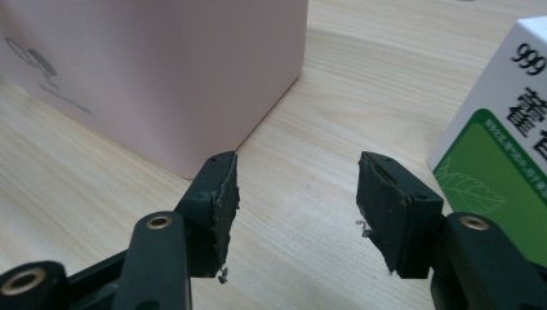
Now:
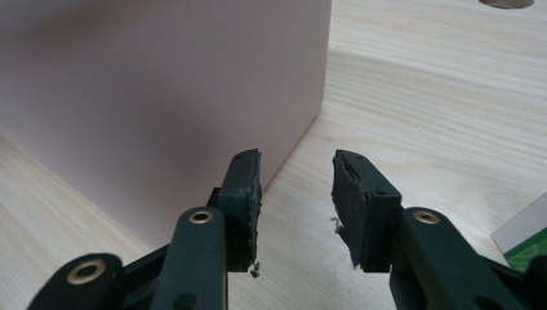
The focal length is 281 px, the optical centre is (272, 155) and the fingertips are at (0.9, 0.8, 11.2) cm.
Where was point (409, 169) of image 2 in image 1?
[370, 117]
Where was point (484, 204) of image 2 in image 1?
[423, 140]
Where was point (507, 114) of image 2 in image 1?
[450, 79]
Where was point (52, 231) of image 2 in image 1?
[78, 161]
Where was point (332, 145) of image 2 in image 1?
[310, 100]
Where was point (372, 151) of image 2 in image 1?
[342, 105]
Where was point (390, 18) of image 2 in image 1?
[365, 4]
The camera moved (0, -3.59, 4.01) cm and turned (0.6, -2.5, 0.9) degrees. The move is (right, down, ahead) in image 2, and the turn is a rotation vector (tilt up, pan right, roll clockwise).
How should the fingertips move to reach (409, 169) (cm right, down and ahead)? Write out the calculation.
Match in image 1: (370, 117)
Lens distortion: small
Corrected for the turn = (370, 117) rotated by (-0.6, 2.5, -0.9) degrees = (383, 118)
Parallax in y = 118 - 169 = -51 px
Pixels from centre = 118 - 155 = -37 px
Depth = (focal length * move down - pixels from centre * move ahead) / parallax = (281 * (-3.59) - (-37) * 4.01) / (-51) = (-1008.79 - (-148.37)) / (-51) = -860.42 / (-51) = 16.9 cm
Right of the camera = (x - centre x) * depth / focal length = (409 - 272) * 16.9 / 281 = 8.2 cm
Down from the camera = (y - centre y) * depth / focal length = (169 - 155) * 16.9 / 281 = 0.8 cm
From the fingertips = (right, down, depth) - fingertips = (8.2, 0.8, 16.9) - (0.9, 0.8, 11.2) = (7.3, 0.0, 5.7) cm
Is that point where the fingertips would close? no
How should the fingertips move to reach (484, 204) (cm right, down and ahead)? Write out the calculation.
Match in image 1: (423, 140)
Lens distortion: small
Corrected for the turn = (423, 140) rotated by (-0.6, 2.5, -0.9) degrees = (439, 140)
Parallax in y = 140 - 204 = -64 px
Pixels from centre = 140 - 155 = -15 px
Depth = (focal length * move down - pixels from centre * move ahead) / parallax = (281 * (-3.59) - (-15) * 4.01) / (-64) = (-1008.79 - (-60.15)) / (-64) = -948.64 / (-64) = 14.8 cm
Right of the camera = (x - centre x) * depth / focal length = (484 - 272) * 14.8 / 281 = 11.2 cm
Down from the camera = (y - centre y) * depth / focal length = (204 - 155) * 14.8 / 281 = 2.6 cm
From the fingertips = (right, down, depth) - fingertips = (11.2, 2.6, 14.8) - (0.9, 0.8, 11.2) = (10.3, 1.8, 3.6) cm
Is that point where the fingertips would close? no
